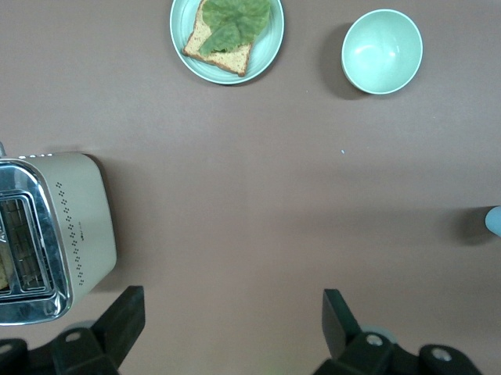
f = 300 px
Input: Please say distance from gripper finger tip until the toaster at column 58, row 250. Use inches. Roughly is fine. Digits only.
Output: 15
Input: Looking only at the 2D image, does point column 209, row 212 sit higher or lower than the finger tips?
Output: higher
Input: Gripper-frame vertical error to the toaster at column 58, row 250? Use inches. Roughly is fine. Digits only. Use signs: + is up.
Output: -2
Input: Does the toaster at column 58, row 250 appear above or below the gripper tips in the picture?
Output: above
